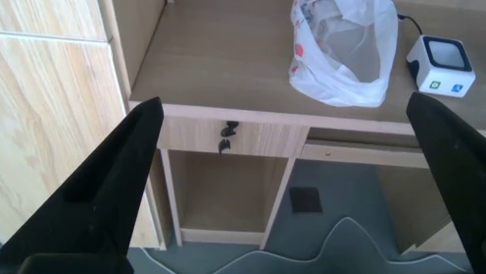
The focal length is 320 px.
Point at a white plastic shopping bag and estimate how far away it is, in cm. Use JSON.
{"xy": [342, 35], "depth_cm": 64.6}
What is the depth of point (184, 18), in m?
0.66
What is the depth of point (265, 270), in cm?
96.1
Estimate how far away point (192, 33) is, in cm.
62.7
